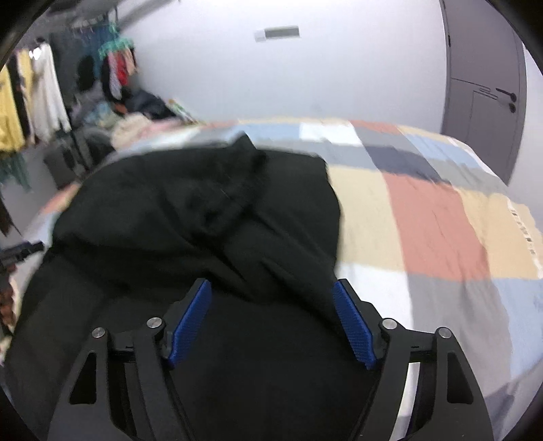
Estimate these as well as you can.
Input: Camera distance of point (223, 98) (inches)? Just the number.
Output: 59.9
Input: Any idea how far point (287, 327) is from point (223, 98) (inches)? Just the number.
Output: 73.1
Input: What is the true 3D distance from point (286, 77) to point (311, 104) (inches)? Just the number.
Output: 11.7
